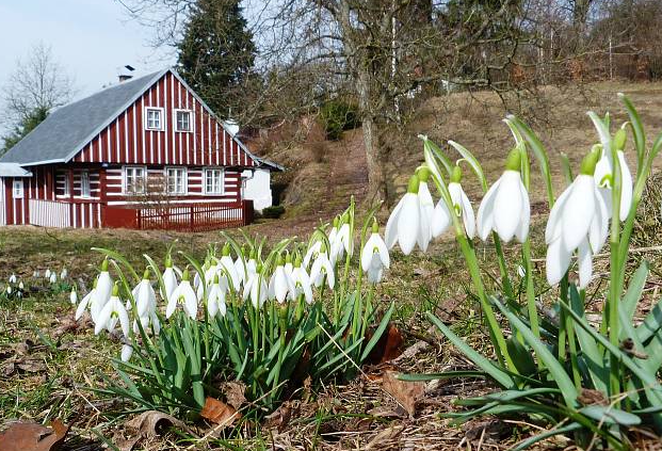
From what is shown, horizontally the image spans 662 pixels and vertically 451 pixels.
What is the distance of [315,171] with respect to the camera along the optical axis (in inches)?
1067

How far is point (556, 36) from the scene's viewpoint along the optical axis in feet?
44.1

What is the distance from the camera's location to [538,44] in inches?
523

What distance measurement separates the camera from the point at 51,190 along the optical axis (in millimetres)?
23783

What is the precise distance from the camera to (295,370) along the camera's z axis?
2013mm

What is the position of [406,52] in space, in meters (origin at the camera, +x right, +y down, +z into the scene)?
(1.73, -3.96, 13.65)

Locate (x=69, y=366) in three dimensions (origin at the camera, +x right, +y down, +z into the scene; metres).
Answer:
(-1.13, 0.61, 2.62)

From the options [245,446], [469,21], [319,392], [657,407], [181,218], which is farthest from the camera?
[181,218]

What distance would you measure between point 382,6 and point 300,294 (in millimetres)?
13701

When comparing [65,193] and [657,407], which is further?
[65,193]

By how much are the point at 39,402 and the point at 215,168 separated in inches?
882

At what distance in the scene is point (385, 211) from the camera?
16297 millimetres

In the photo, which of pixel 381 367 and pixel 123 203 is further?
pixel 123 203

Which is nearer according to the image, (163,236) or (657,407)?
(657,407)

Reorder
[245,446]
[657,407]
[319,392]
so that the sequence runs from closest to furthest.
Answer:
1. [657,407]
2. [245,446]
3. [319,392]

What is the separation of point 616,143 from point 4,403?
2265 millimetres

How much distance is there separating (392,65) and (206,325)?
12623mm

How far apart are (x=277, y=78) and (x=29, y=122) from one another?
31.5 m

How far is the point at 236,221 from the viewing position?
2296 cm

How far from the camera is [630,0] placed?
45.4 ft

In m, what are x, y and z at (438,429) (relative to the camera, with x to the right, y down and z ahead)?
(0.27, 0.51, 1.53)

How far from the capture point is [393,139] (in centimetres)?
1603

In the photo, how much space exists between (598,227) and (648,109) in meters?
23.6
